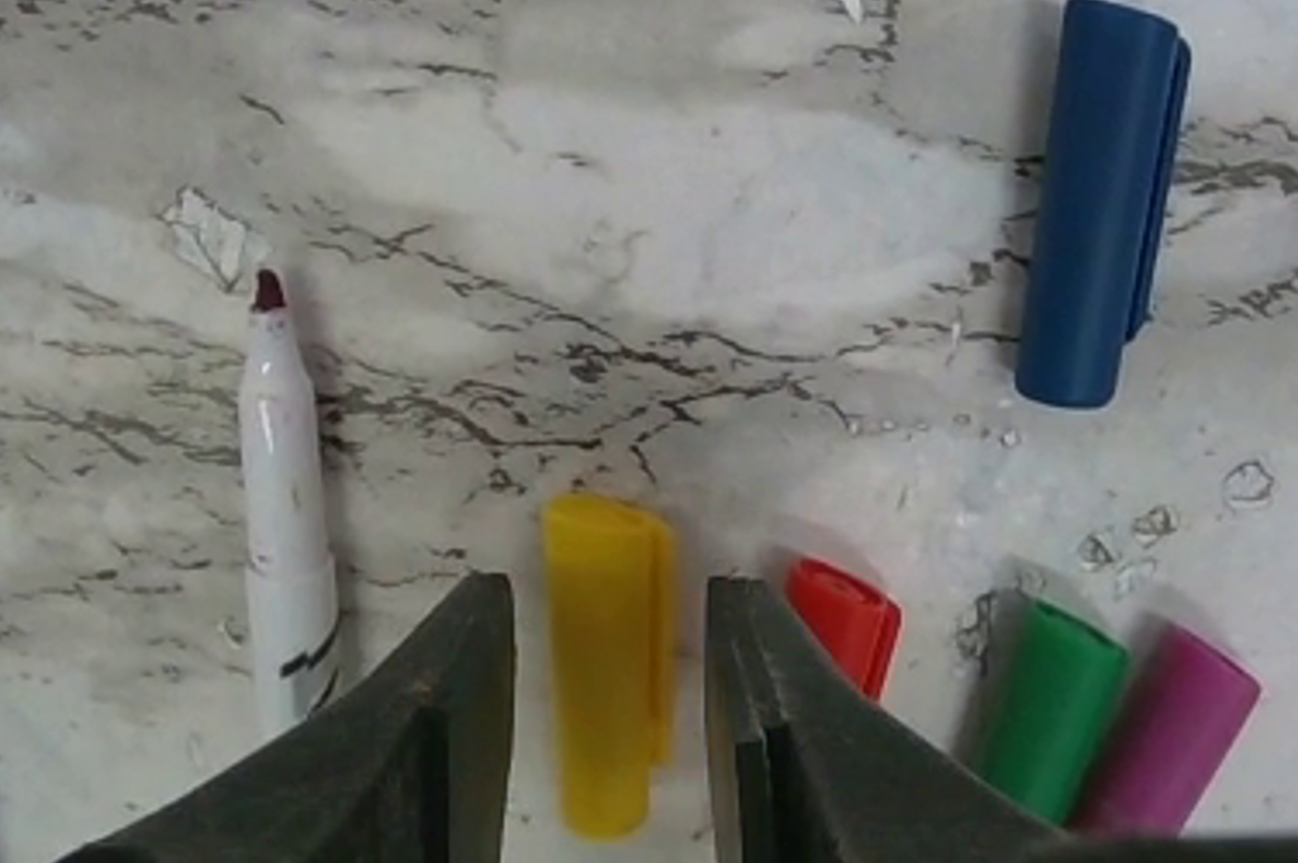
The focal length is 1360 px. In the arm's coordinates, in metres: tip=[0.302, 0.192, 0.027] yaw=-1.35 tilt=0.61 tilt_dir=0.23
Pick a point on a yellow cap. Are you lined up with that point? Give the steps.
Yellow cap: pixel (609, 550)
Spot straight below the gripper: (611, 585)
Gap right in the image ≈ 0.000 m
Gap up in the image ≈ 0.004 m
Image right, in the arm's axes = (cos(yaw), sin(yaw)) = (cos(-1.35), sin(-1.35)) = (0.219, -0.976)
Image up, in the arm's axes = (-sin(yaw), cos(yaw)) = (0.976, 0.219)
Move = gap right × image right + gap up × image up = 0.000 × (0.219, -0.976) + 0.004 × (0.976, 0.219) = (0.004, 0.001) m
Goal = tip + move = (0.302, 0.192) + (0.004, 0.001) = (0.306, 0.193) m
Length of the move = √(0.004² + 0.001²) = 0.004 m
Lined up (within 0.02 m)? 0.004 < 0.02, so yes
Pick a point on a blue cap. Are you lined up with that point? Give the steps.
Blue cap: pixel (1123, 56)
Spot straight below the gripper: (611, 585)
Gap right in the image ≈ 0.051 m
Gap up in the image ≈ 0.058 m
Image right, in the arm's axes = (cos(yaw), sin(yaw)) = (cos(-1.35), sin(-1.35)) = (0.219, -0.976)
Image up, in the arm's axes = (-sin(yaw), cos(yaw)) = (0.976, 0.219)
Move = gap right × image right + gap up × image up = 0.051 × (0.219, -0.976) + 0.058 × (0.976, 0.219) = (0.068, -0.037) m
Goal = tip + move = (0.302, 0.192) + (0.068, -0.037) = (0.370, 0.155) m
Length of the move = √(0.068² + (-0.037)²) = 0.077 m
Lined up (within 0.02 m)? 0.077 ≥ 0.02, so no
